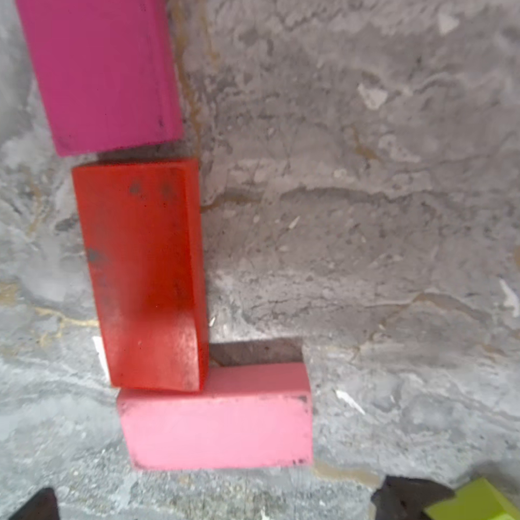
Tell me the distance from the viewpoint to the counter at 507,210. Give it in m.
Approx. 0.095m.
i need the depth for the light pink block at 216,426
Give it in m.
Approx. 0.111m.
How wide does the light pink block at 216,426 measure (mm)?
Approx. 31mm.
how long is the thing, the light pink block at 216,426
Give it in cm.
Approx. 5.9cm.
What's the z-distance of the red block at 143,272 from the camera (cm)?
Approx. 9.3cm.
